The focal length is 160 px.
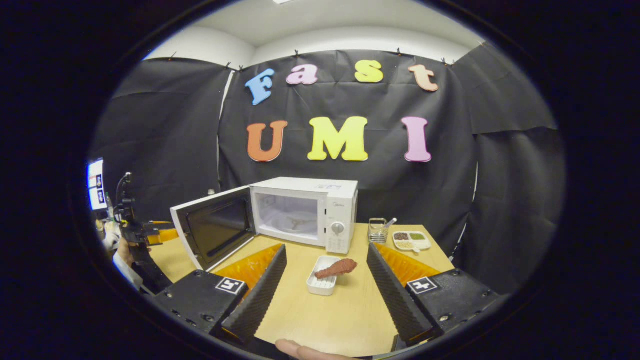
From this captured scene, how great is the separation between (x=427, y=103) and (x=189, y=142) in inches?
65.49

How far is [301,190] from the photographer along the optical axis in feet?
1.814

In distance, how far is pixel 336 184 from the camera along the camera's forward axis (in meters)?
0.710

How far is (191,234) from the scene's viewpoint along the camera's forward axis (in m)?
0.324

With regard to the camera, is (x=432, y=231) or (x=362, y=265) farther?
(x=432, y=231)

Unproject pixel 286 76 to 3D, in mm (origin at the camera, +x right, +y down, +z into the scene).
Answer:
(-272, -906, 925)

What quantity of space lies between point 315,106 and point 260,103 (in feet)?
1.419

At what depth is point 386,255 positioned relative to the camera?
11.6 cm

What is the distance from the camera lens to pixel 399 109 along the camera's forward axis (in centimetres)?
80.6

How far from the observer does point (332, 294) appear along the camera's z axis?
32.1 cm

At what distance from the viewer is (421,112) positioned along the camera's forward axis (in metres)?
0.762

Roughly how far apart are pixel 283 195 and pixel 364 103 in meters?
0.794

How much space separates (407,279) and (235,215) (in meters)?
0.586

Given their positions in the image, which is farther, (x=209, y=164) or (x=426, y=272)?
(x=209, y=164)

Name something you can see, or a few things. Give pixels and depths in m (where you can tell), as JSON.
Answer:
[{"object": "food", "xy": [336, 268], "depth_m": 0.362}, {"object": "tabletop", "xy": [325, 320]}]

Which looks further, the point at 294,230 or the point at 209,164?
the point at 209,164

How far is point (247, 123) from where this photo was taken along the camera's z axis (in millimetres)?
1015

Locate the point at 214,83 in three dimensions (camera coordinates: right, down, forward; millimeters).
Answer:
(-881, -921, 819)
